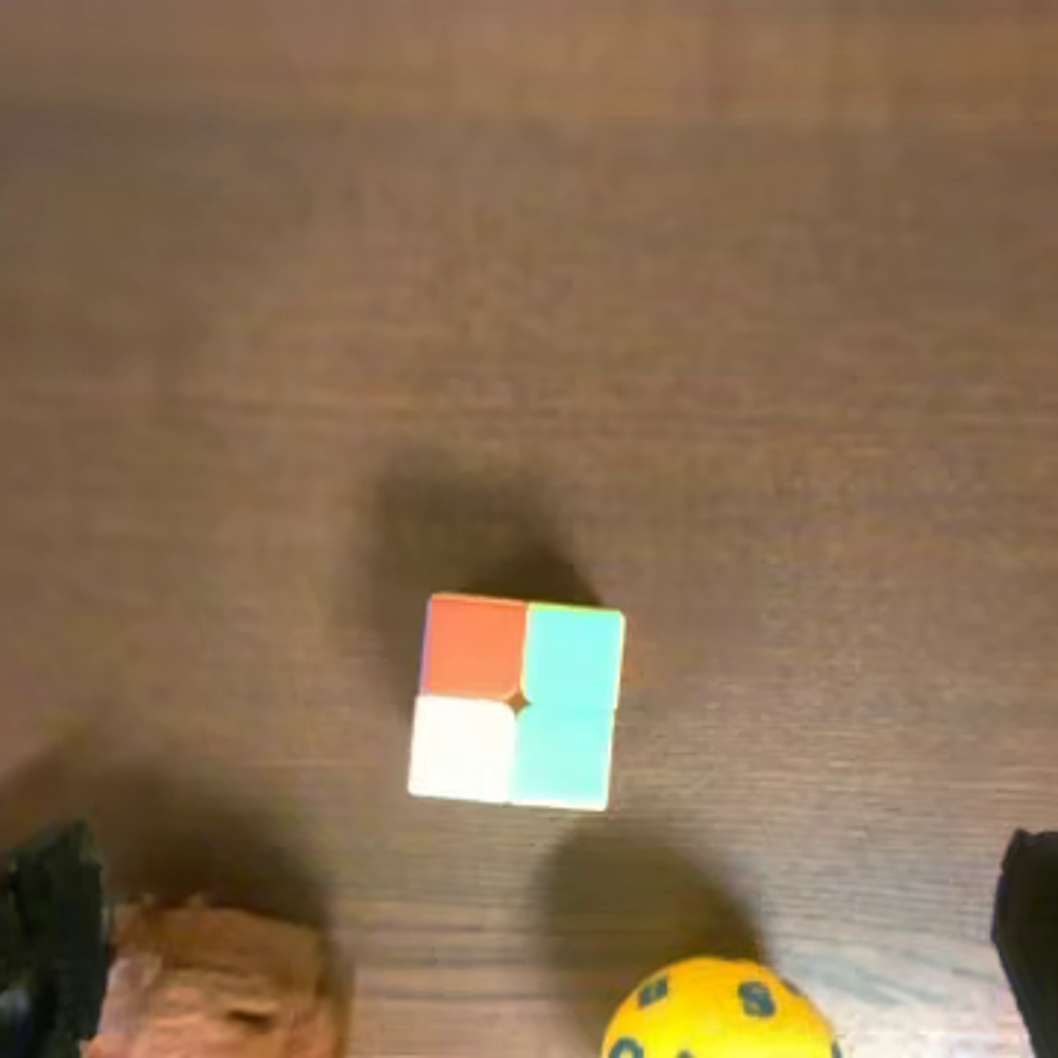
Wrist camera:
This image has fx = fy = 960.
Should I advise someone starting from the colour cube at x=518, y=695 to search to the left in the image for the yellow letter ball at x=712, y=1009?
a. no
b. yes
Answer: a.
If the image were flipped vertically, which would be further left, the yellow letter ball at x=712, y=1009 or the colour cube at x=518, y=695?
a. the colour cube
b. the yellow letter ball
Answer: a.
Cropping slivers off the image's upper edge, which object is lost sooner, the yellow letter ball at x=712, y=1009 or the colour cube at x=518, y=695?
a. the yellow letter ball
b. the colour cube
Answer: b.
